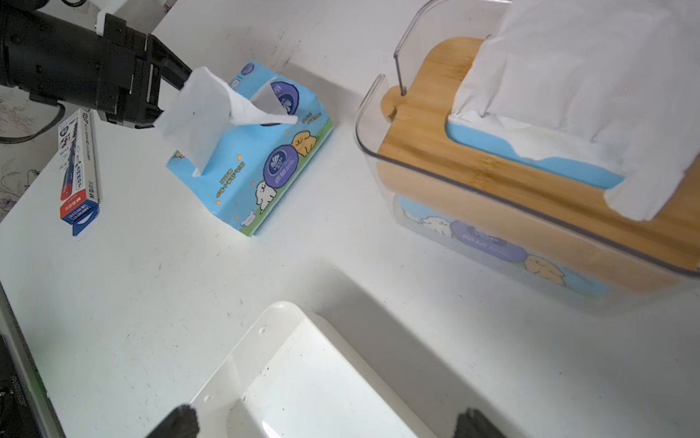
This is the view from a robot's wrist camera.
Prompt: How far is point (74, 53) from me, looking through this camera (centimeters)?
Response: It's roughly 22.2 cm from the lens.

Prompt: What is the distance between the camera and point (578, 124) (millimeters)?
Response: It's roughly 202 mm from the lens.

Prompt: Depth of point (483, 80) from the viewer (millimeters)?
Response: It's 212 mm away.

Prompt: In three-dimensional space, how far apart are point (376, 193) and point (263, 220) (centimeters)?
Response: Just about 11.2 cm.

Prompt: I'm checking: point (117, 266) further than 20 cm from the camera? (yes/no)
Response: yes

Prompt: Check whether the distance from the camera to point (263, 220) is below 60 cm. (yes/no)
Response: yes

